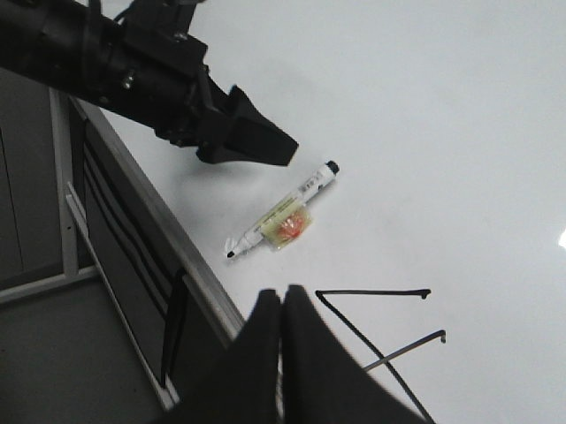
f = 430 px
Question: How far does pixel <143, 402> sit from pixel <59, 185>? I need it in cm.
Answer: About 58 cm.

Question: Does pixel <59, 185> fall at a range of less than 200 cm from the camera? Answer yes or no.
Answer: Yes.

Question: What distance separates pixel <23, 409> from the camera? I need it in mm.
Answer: About 1138 mm.

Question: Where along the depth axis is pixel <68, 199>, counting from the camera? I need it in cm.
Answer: About 106 cm.

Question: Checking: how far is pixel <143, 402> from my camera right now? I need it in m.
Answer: About 1.11 m.

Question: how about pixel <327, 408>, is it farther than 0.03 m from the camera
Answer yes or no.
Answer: Yes.

